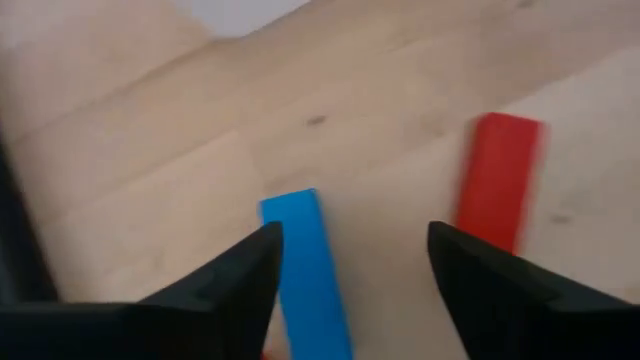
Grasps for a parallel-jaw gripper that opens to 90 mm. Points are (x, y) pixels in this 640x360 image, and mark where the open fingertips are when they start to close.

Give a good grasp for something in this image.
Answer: [[439, 166], [545, 194]]

